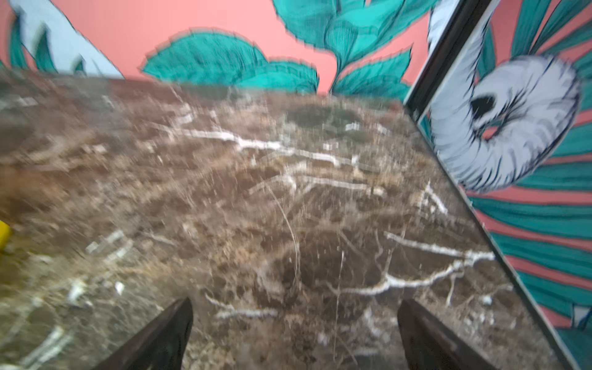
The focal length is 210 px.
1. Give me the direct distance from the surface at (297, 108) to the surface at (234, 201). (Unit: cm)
Around 19.5 centimeters.
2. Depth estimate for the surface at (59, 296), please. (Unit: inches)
The surface at (59, 296) sits about 6.3 inches away.
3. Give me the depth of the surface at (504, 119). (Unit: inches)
11.3 inches.
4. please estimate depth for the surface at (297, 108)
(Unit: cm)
34.7 centimeters from the camera.
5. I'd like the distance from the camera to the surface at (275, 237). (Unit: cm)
That's 20.7 centimeters.
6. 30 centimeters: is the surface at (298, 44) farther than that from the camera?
Yes
